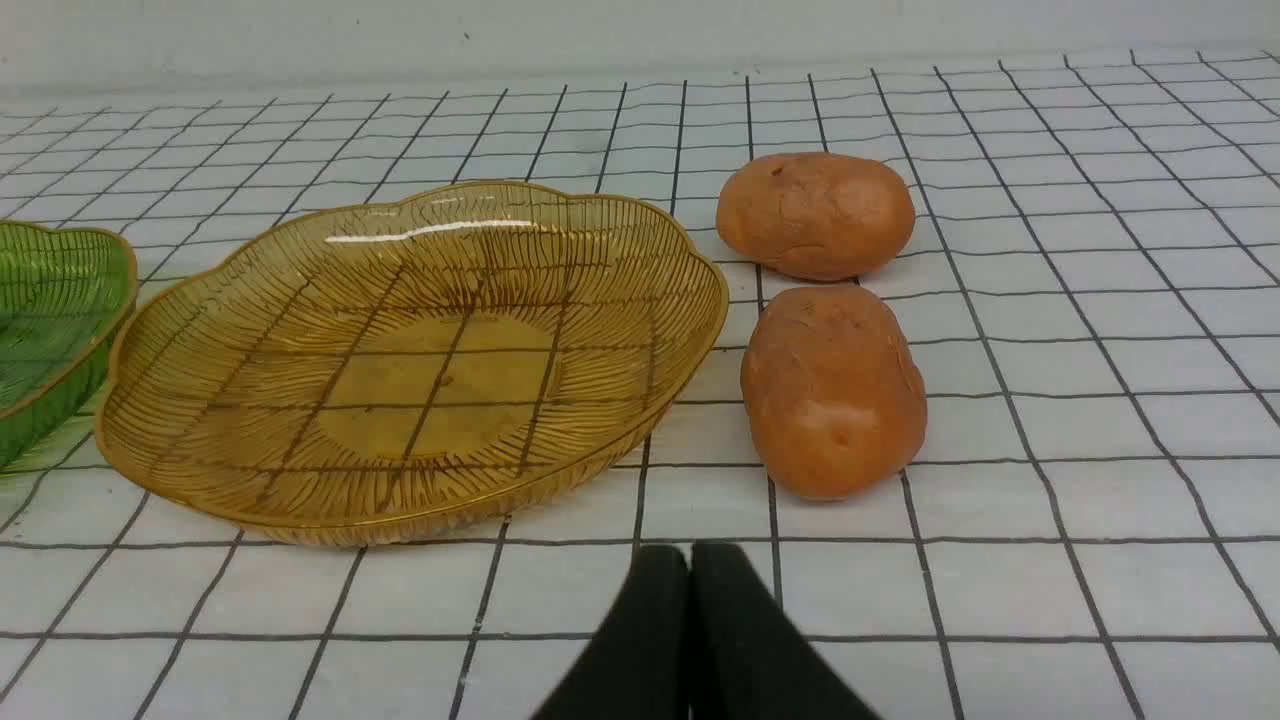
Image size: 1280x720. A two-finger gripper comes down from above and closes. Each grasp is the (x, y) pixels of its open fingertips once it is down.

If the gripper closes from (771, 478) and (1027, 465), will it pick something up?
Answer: No

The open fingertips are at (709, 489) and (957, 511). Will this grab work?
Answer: No

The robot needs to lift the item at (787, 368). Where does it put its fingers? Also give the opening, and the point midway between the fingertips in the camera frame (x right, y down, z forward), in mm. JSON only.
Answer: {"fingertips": [[715, 407], [950, 400]], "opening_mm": 84, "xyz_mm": [62, 10, 329]}

